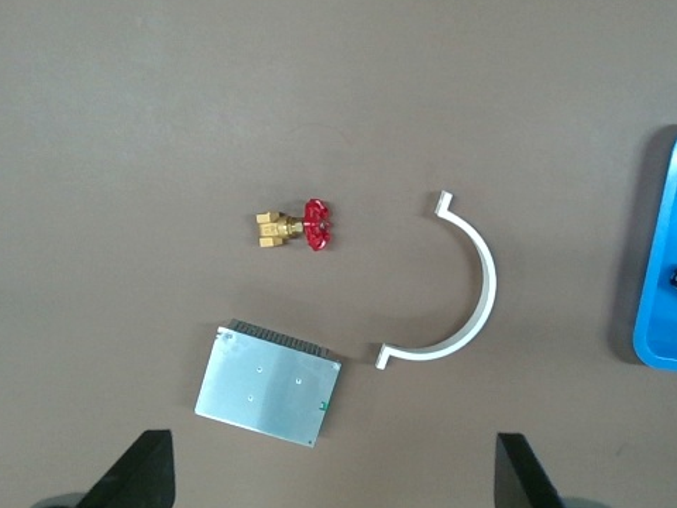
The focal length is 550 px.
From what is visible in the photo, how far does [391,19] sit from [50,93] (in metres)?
0.35

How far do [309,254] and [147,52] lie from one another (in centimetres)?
26.0

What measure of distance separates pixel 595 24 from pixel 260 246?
16.40 inches

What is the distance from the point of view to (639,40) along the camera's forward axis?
1.794 feet

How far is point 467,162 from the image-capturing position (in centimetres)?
56.7

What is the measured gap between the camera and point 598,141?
56.2 cm

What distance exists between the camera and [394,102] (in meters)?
0.56

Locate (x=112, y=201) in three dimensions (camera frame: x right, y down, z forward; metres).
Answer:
(-0.234, -0.055, 0.579)

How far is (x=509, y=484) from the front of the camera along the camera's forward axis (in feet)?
0.44

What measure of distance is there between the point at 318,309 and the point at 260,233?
104 mm

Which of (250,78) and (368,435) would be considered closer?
(250,78)

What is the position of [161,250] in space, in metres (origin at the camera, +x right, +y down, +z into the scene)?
(-0.186, -0.004, 0.586)

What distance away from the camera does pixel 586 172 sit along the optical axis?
0.57 metres

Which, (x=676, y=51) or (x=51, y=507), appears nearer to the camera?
(x=51, y=507)

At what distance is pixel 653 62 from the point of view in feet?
1.80

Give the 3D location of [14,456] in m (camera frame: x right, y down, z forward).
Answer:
(-0.358, 0.224, 0.620)

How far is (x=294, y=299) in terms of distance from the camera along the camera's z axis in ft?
1.94

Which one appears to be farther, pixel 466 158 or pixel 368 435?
pixel 368 435

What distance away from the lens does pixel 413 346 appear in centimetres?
59.7

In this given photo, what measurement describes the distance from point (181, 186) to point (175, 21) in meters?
0.16

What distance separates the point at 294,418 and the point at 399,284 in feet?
0.59
